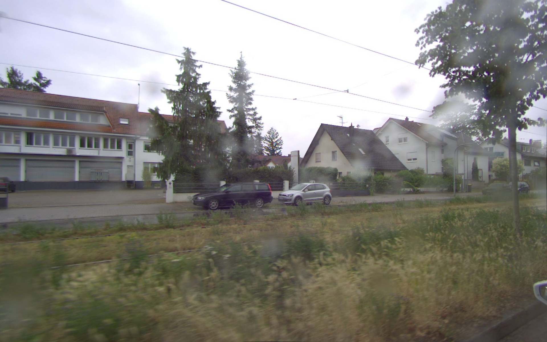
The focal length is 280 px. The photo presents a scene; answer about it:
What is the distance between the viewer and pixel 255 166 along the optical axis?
22.8 metres

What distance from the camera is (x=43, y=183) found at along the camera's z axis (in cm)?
3498

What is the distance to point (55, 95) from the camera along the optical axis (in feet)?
127

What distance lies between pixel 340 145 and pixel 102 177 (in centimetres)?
3219

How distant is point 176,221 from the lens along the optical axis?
372 inches

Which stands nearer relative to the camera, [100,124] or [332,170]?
[332,170]

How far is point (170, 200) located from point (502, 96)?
57.2ft

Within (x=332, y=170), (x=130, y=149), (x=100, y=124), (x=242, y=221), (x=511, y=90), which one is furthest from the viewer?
(x=130, y=149)

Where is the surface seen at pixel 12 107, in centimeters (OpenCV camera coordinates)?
(-3156, -755, 3365)

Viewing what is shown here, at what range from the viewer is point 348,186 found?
31060mm

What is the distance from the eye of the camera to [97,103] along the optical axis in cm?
4070

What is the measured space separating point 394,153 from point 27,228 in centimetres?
4657

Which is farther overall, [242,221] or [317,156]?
[317,156]

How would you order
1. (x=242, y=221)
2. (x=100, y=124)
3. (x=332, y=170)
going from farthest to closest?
1. (x=100, y=124)
2. (x=332, y=170)
3. (x=242, y=221)

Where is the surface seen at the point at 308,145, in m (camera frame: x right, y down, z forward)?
(4.86, -3.84, 41.15)

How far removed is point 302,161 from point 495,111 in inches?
1498

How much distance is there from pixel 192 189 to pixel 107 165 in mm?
25651

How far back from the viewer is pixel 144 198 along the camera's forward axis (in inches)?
802

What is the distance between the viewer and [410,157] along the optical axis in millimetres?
43364

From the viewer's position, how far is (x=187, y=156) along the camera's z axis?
21.2 m

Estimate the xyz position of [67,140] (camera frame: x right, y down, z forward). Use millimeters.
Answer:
(-26932, -4104, 36341)

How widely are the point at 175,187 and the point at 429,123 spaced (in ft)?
156

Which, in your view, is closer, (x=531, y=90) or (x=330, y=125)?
(x=531, y=90)
